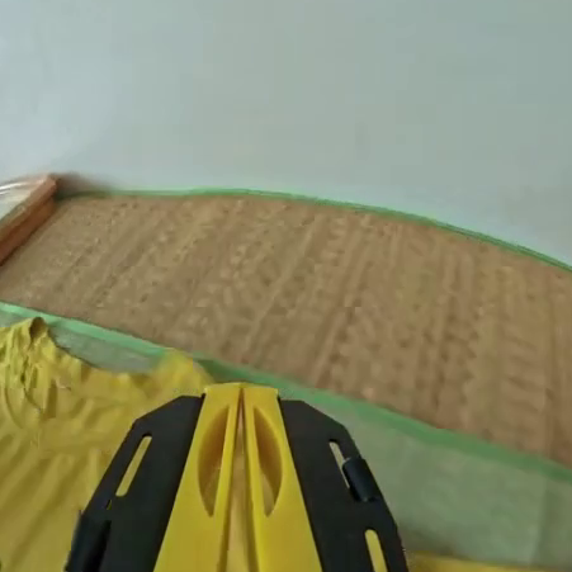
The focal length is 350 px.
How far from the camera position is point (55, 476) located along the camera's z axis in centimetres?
23.2

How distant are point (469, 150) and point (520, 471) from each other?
320mm

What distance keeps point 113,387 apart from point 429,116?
0.43 meters

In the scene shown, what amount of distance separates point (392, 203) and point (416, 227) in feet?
0.15

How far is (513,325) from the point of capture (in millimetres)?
313

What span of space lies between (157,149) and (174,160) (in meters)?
0.03

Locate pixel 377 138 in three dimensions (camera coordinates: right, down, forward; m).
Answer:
(0.106, -0.174, 0.403)

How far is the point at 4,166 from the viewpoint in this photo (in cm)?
67.3

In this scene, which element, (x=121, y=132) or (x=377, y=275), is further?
(x=121, y=132)

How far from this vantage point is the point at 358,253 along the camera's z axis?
1.302ft

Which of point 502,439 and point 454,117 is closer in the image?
point 502,439

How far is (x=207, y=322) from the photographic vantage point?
1.133ft

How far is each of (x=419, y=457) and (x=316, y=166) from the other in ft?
1.18

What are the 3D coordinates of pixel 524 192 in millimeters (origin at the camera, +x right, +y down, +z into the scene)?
(267, -122, 360)

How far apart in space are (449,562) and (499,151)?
38.8cm

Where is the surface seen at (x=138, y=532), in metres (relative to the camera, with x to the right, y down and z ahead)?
(-0.030, 0.049, 0.055)

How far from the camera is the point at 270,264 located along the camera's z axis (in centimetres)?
39.6

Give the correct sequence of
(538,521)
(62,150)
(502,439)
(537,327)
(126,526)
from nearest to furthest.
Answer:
(126,526) → (538,521) → (502,439) → (537,327) → (62,150)

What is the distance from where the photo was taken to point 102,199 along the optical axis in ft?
1.95

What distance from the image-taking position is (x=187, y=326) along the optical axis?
34.5 centimetres

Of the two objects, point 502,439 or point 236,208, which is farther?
point 236,208

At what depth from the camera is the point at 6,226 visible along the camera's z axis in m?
0.51

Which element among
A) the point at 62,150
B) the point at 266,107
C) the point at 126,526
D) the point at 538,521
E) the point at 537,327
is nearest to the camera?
the point at 126,526
